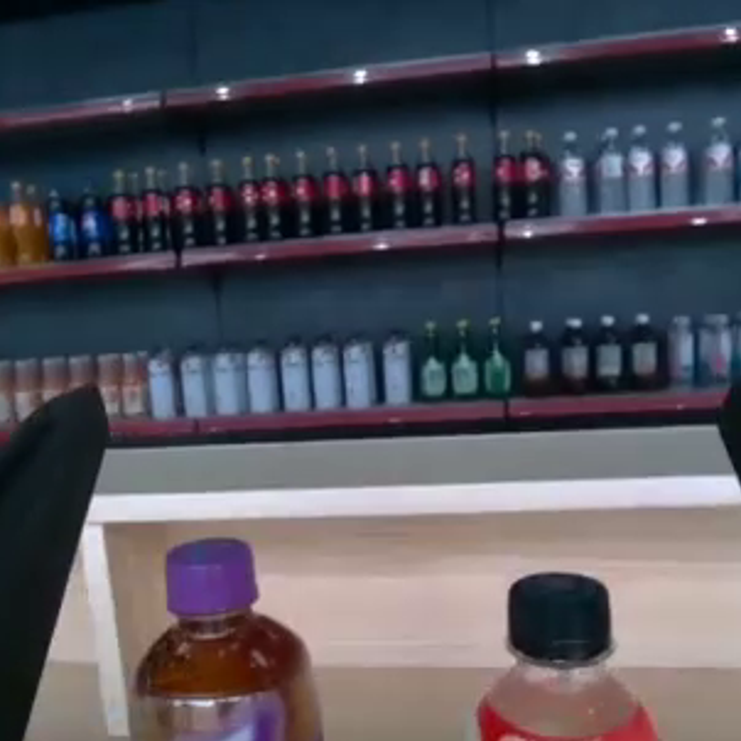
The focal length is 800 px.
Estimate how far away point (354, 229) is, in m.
2.005
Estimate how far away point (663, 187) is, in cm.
182.2
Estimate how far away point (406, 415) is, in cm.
200.2
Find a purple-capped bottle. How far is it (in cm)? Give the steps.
Position in the image: (222, 712)
Opposite edges: (130, 697), (314, 688)
Apparent span = √((314 − 130)² + (697 − 688)²) = 184 px
Real span ≈ 5.3 cm
Distance = focal length × real span ÷ apparent span = 800 × 5.3 ÷ 184 = 23.0 cm
